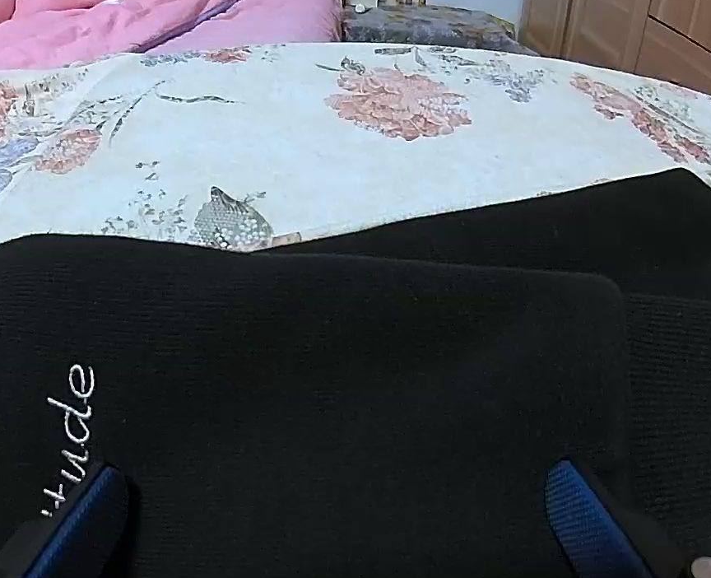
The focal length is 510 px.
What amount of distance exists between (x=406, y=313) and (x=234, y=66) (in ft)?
1.021

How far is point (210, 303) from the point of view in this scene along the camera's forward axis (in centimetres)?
12.5

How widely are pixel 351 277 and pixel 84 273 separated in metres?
0.071

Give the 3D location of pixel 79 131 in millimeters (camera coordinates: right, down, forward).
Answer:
(-183, -109, 294)

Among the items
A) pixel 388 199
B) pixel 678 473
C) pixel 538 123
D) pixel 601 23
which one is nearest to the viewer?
pixel 678 473

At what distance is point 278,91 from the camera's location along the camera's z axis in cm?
32.3

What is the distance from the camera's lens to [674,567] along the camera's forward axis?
0.206ft

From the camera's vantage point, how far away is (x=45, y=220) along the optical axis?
0.734ft

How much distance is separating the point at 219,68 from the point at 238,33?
23.52 inches

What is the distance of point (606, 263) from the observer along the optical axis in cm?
16.7

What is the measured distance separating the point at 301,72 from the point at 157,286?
27.6 centimetres

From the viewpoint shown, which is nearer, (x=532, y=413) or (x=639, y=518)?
(x=639, y=518)

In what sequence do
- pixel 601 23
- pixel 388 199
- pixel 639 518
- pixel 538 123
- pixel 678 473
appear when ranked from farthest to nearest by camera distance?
pixel 601 23 → pixel 538 123 → pixel 388 199 → pixel 678 473 → pixel 639 518

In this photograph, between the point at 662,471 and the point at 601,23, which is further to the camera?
the point at 601,23

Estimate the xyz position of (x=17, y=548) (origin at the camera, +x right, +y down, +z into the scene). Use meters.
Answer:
(-0.060, 0.045, 0.067)

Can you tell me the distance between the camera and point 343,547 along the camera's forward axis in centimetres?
9.9

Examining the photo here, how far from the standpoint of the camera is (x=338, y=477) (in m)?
0.108

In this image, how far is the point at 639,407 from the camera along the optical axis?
110 mm

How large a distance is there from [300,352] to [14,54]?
0.888 metres

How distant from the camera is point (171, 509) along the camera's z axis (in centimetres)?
10.1

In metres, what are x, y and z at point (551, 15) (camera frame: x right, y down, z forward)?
(0.591, -0.831, 1.291)

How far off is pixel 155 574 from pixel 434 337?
8.7 centimetres

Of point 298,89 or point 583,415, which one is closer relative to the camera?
point 583,415
